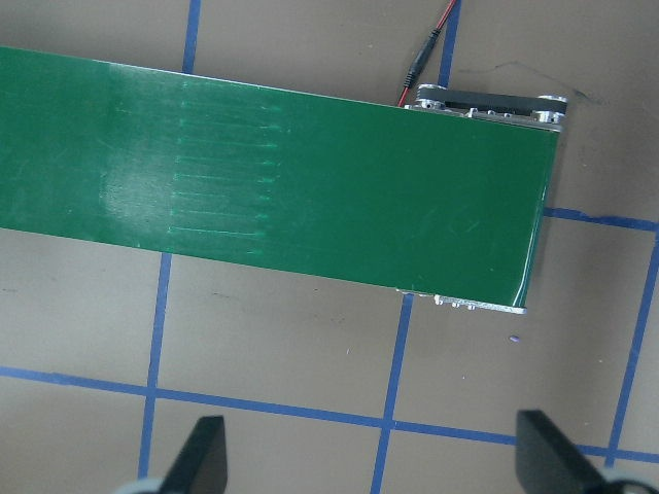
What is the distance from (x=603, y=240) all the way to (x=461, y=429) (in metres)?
0.24

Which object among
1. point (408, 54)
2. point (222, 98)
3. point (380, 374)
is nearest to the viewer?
point (222, 98)

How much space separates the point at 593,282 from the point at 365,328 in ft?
0.77

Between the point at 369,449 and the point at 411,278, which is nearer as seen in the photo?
the point at 411,278

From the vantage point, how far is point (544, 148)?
39.2cm

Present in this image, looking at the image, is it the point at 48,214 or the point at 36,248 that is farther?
the point at 36,248

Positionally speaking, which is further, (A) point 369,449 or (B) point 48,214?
(A) point 369,449

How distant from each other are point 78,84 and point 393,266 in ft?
0.98

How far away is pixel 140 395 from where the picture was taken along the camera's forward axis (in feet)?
1.60

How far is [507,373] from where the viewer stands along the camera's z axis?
486mm

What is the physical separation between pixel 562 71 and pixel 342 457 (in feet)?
1.45

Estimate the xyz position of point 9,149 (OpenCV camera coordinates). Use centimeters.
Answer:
(-27.0, -8.1, 39.5)

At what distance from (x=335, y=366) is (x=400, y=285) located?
0.430ft

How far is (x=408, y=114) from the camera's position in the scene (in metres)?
0.39

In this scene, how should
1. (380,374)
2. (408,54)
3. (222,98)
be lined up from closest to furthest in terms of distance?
(222,98) → (408,54) → (380,374)

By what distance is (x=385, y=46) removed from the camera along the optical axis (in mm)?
449

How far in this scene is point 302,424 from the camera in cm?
49.2

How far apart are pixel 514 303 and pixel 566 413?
171mm

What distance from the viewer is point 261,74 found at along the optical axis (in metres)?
0.45

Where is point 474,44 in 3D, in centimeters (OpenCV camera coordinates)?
(13.3, -19.1, 45.0)

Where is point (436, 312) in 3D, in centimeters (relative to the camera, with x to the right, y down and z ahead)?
(10.3, 6.6, 47.9)

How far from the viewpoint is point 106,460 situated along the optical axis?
497 mm

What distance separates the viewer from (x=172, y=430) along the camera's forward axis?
0.49 m
